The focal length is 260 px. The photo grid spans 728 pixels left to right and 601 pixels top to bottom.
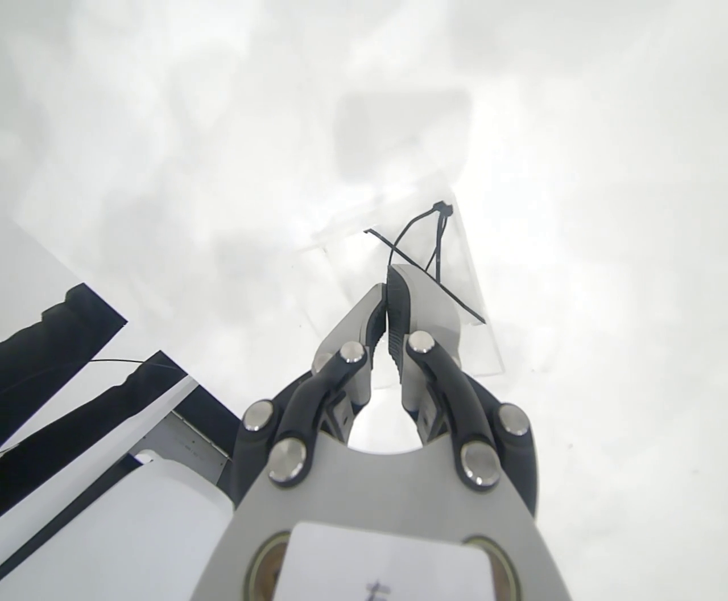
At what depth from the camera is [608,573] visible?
8.97 inches

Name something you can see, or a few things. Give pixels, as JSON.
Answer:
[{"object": "clear flat plastic sheet", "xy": [483, 348]}]

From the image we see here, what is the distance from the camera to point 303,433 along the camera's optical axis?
0.06 meters

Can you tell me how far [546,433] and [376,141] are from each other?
224mm

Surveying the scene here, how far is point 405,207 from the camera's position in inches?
5.57

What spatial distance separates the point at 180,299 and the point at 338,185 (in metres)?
0.18

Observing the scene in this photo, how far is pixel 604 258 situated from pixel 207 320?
28.3 centimetres

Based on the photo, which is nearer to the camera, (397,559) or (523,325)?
(397,559)

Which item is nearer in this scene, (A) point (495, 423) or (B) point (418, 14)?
(A) point (495, 423)

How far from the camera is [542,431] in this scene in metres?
0.18

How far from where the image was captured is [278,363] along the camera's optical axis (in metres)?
0.22

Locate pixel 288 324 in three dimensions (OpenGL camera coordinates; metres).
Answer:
(-0.077, -0.034, -0.198)

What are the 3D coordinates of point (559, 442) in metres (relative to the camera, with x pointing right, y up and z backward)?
(0.125, -0.116, -0.182)

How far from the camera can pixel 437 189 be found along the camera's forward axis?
0.13 meters

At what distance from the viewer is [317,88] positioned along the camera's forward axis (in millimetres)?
128

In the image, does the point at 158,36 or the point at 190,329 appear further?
the point at 190,329

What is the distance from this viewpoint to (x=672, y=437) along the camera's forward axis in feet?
0.52

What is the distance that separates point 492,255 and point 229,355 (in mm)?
236
